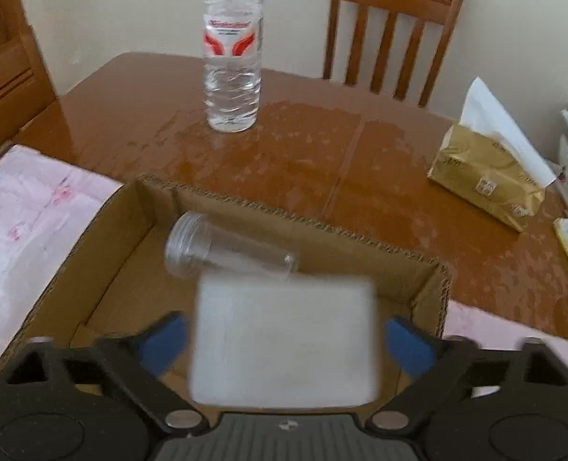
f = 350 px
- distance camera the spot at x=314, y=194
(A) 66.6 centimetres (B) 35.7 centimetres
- (B)
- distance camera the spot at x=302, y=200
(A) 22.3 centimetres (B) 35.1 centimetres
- (B)
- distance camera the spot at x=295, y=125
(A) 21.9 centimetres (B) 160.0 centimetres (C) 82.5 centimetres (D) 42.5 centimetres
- (D)
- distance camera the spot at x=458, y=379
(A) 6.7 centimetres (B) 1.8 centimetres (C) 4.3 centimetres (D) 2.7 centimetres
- (A)
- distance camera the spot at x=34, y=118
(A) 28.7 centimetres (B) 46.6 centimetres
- (B)
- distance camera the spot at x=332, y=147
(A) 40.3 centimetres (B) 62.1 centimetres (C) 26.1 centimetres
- (A)
